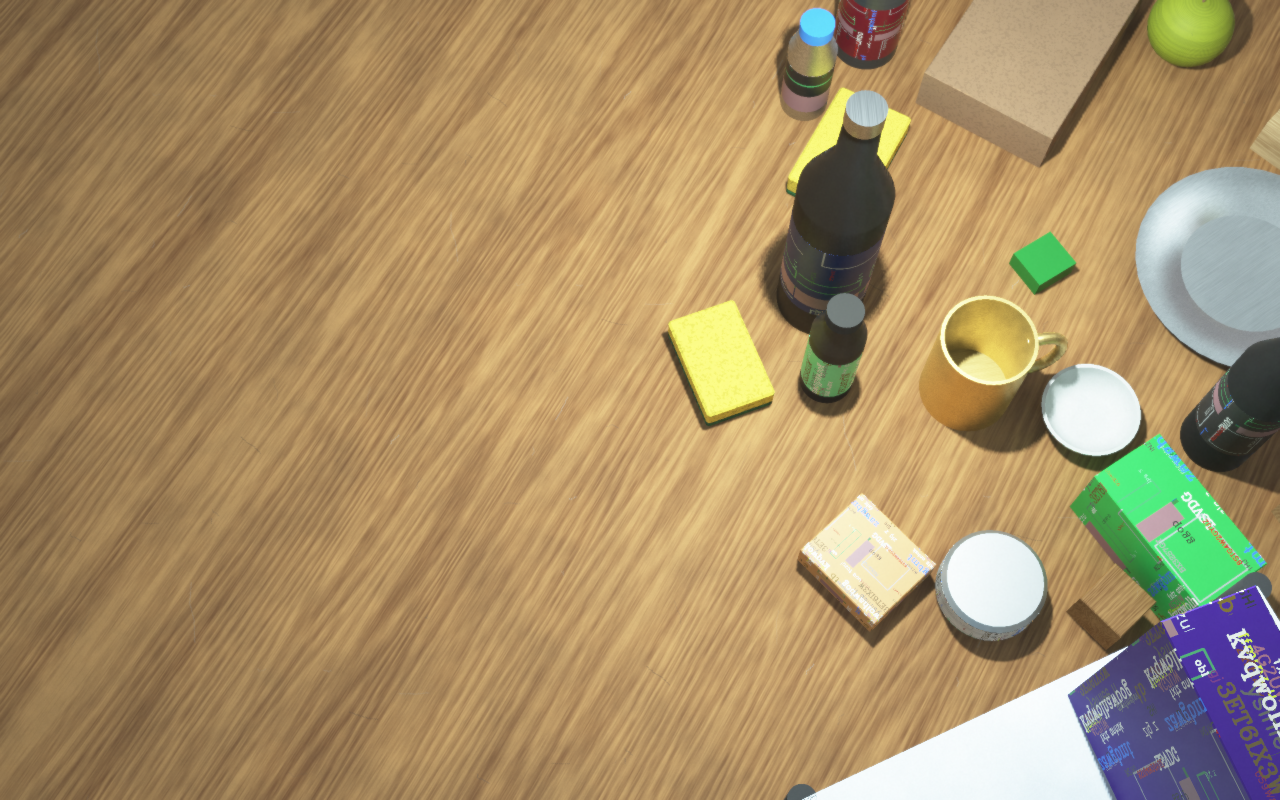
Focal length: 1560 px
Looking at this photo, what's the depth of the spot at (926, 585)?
1.28m
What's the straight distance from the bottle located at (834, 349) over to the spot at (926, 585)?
0.21m
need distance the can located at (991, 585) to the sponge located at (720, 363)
0.29m
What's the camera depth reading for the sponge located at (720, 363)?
1.32m
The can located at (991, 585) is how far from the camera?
1.24m
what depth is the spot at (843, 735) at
1.23m
